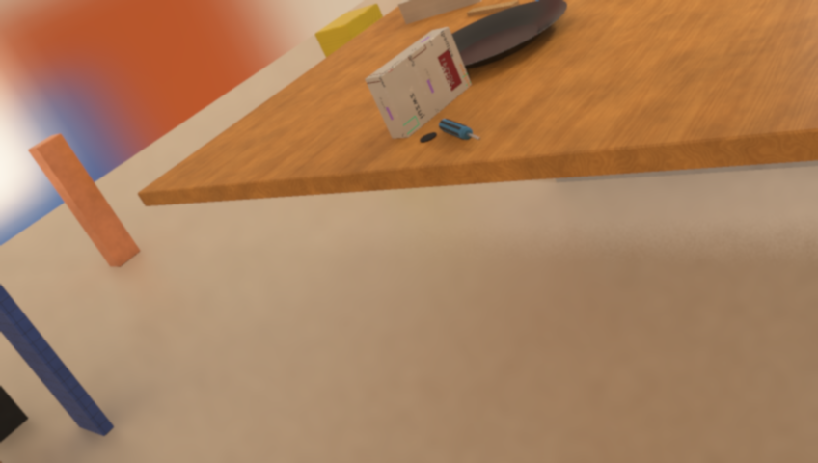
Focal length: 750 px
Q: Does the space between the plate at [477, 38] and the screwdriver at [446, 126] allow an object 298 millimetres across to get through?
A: no
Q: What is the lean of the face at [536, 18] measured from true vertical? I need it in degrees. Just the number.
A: 71
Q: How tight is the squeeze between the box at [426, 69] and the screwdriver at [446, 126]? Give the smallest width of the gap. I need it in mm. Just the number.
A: 54
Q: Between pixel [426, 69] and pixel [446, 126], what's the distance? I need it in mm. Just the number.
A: 120
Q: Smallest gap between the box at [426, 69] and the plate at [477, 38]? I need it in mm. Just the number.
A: 17
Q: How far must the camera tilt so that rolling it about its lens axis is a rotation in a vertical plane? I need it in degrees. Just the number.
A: 25
